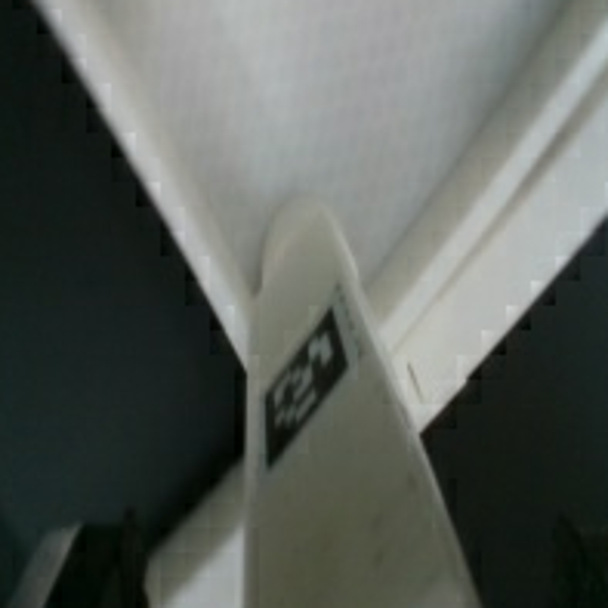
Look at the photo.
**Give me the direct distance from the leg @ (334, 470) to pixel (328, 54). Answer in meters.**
About 0.112 m apart.

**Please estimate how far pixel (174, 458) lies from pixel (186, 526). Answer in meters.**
roughly 0.018 m

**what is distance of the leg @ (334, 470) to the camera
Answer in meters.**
The camera is 0.085 m from the leg @ (334, 470).

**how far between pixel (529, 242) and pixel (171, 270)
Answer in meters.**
It's about 0.129 m.

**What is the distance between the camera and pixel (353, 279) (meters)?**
Maybe 0.124 m.

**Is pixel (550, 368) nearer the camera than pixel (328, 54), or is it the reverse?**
Should be pixel (328, 54).

